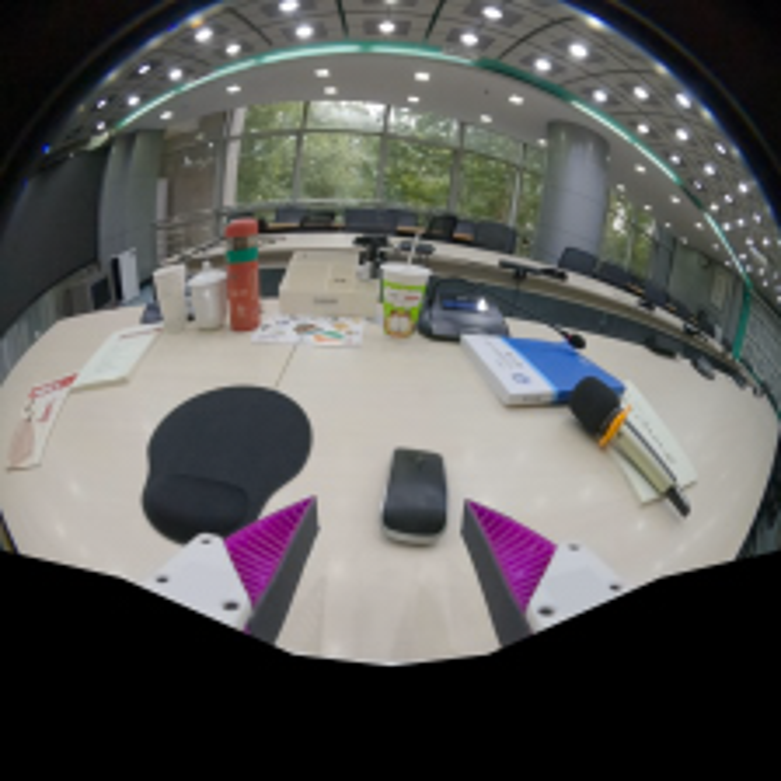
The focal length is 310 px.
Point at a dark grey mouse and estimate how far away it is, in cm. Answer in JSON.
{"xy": [416, 496], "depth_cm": 25.1}
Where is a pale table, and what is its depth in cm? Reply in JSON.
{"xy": [367, 402], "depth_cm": 40.4}
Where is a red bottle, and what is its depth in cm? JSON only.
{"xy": [242, 277], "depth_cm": 49.9}
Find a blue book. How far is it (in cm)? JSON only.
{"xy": [531, 367], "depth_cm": 48.8}
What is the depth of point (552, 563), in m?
0.084
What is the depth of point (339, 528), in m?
0.247
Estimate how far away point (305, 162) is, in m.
3.802
